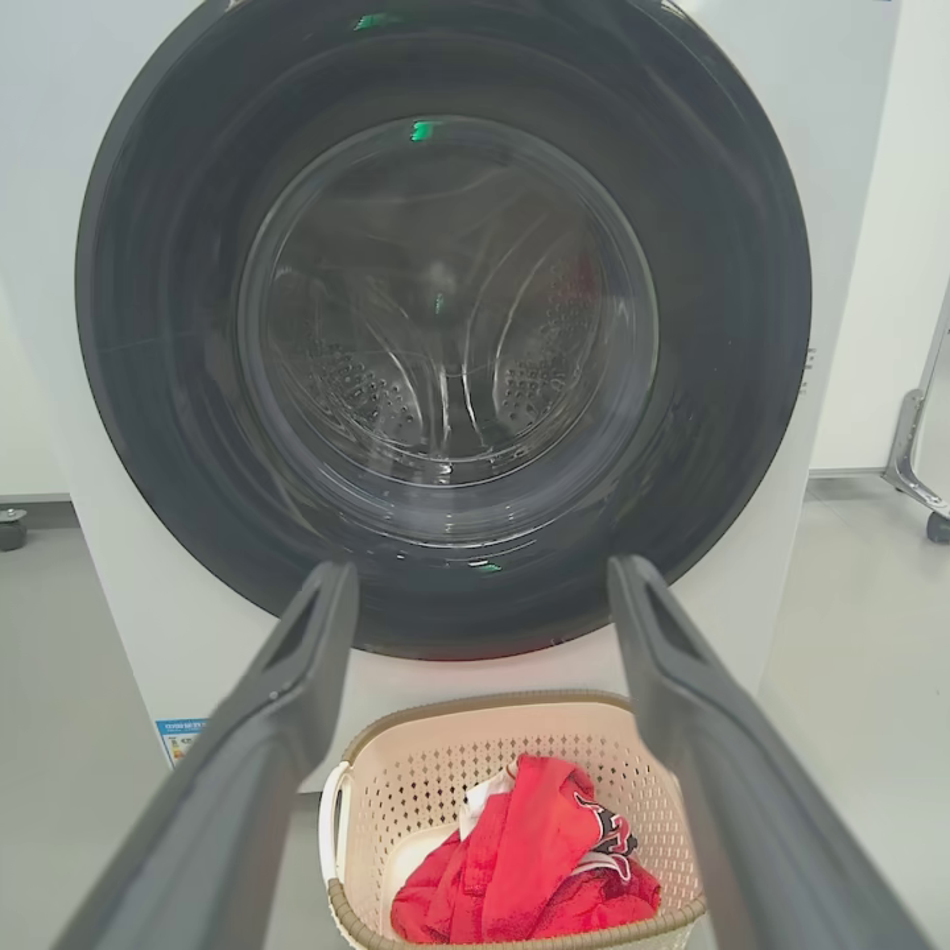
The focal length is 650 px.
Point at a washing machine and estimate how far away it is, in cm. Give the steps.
Position in the image: (421, 242)
Opposite edges: (37, 378), (823, 378)
Apparent size = 823 - 37 = 786 px
Real size ≈ 53.1 cm
Distance = focal length * real size / apparent size = 650 * 53.1 / 786 = 43.9 cm
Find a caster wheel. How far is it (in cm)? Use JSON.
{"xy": [942, 529], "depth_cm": 101.2}
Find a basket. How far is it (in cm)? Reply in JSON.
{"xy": [433, 747], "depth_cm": 53.9}
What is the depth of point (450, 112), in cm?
37.0
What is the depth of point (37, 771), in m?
0.64
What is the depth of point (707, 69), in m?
0.32
